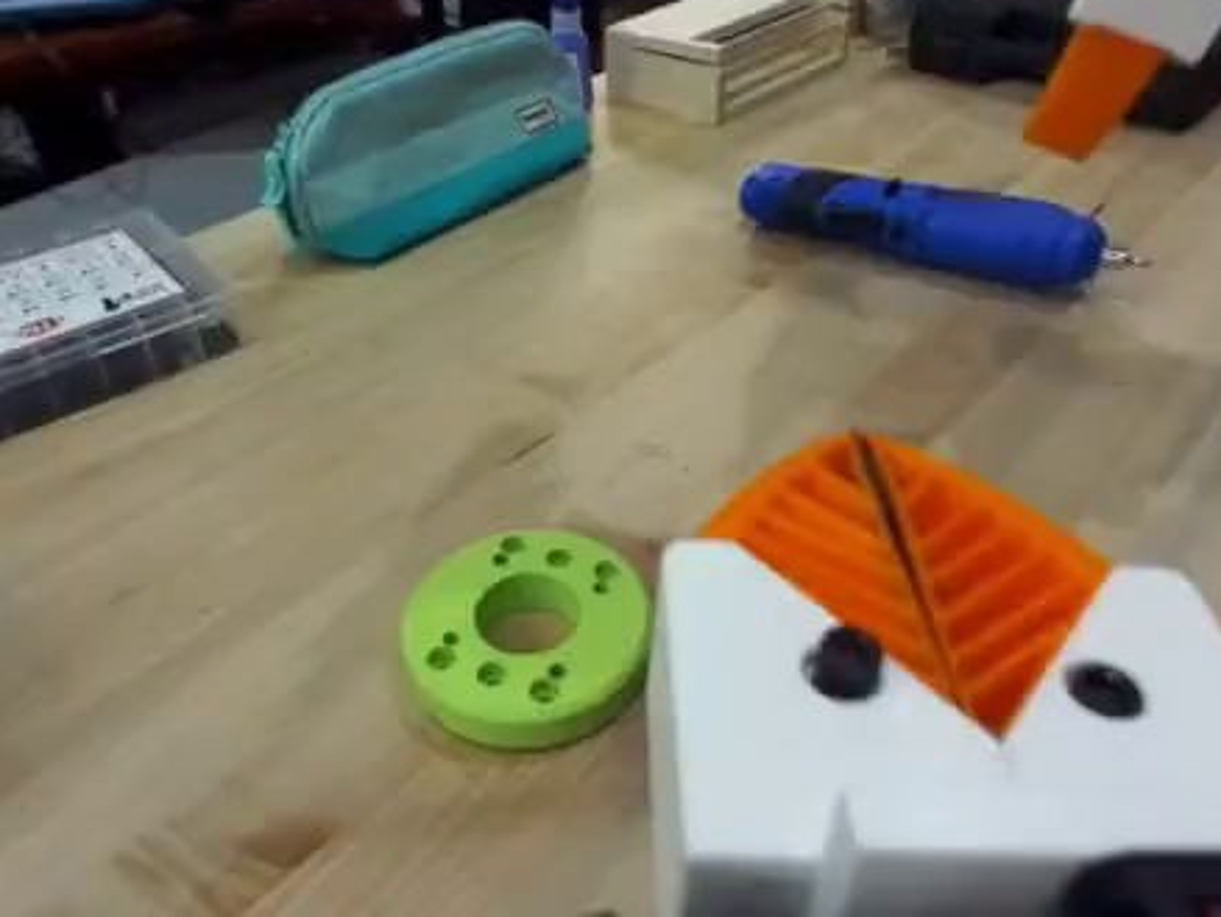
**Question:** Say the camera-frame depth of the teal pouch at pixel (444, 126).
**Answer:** Around 635 millimetres.

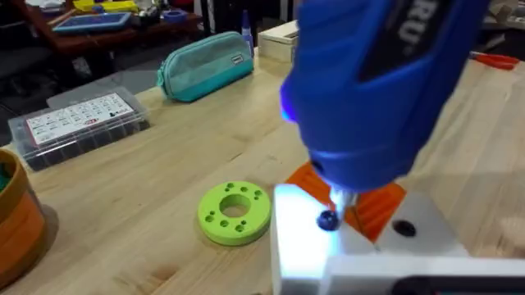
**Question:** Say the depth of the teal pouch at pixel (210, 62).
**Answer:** Around 635 millimetres.

